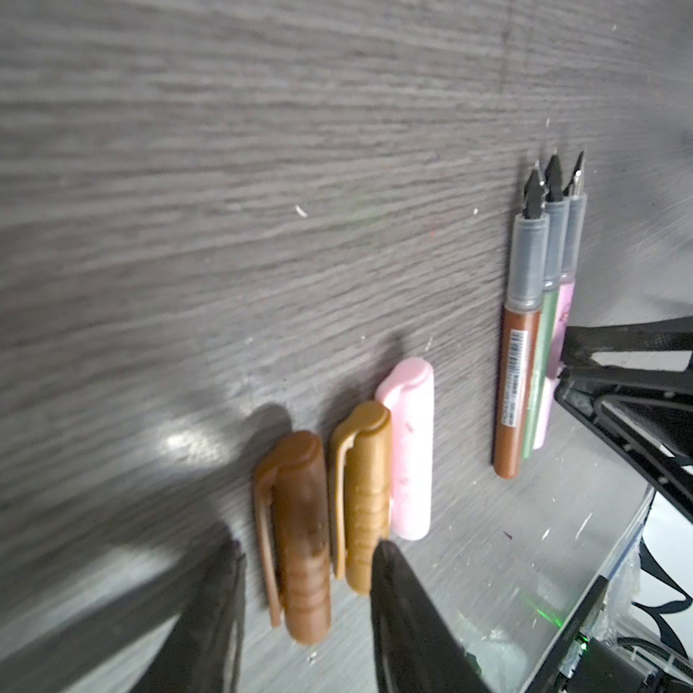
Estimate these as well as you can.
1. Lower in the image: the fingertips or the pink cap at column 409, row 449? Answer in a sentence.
In the image, the fingertips appear lower than the pink cap at column 409, row 449.
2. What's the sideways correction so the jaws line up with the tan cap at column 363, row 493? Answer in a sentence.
My estimate is 1.7 cm to the right.
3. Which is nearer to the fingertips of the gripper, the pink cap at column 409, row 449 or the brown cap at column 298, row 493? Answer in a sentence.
It would be the brown cap.
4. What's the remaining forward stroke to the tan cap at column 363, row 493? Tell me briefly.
Estimated 1.7 cm.
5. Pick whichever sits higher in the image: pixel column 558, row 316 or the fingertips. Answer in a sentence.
Pixel column 558, row 316 is higher in the image.
